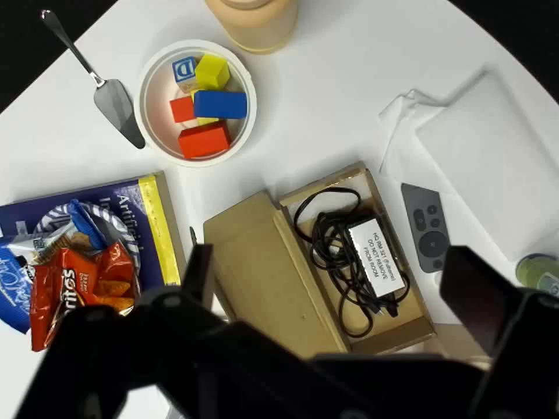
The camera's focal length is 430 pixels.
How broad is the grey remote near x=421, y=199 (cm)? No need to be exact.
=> 5 centimetres
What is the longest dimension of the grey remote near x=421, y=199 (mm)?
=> 124 millimetres
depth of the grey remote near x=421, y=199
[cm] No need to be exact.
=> 59 centimetres
